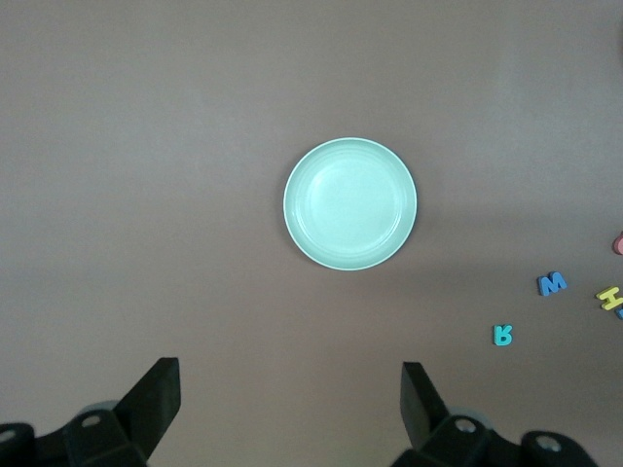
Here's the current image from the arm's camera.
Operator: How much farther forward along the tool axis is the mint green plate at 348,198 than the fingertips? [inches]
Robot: ~17.0 in.
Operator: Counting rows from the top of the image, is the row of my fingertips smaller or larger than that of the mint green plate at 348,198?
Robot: Larger.
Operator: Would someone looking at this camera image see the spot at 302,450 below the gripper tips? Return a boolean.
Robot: True.
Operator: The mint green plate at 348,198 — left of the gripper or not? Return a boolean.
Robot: False
